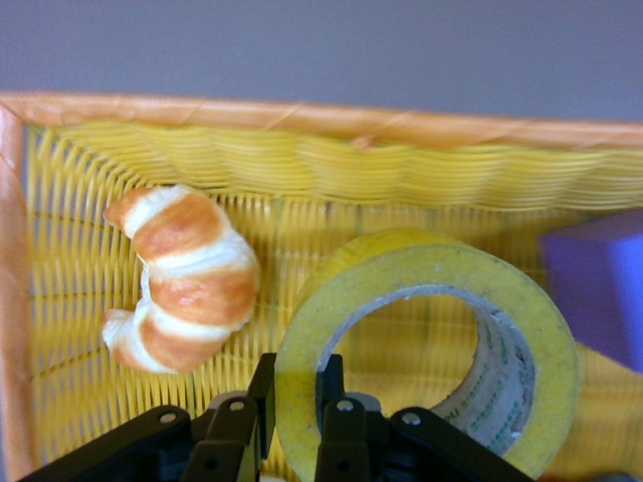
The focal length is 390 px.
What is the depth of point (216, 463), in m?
0.086
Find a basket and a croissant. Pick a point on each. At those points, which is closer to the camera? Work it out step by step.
Basket: at (304, 176), depth ≈ 20.3 cm
Croissant: at (199, 276), depth ≈ 18.1 cm
Comparison: 18.1 < 20.3
Answer: croissant
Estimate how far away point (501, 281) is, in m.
0.131
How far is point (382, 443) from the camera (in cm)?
10.8
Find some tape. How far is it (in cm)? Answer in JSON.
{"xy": [514, 401], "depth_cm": 15.0}
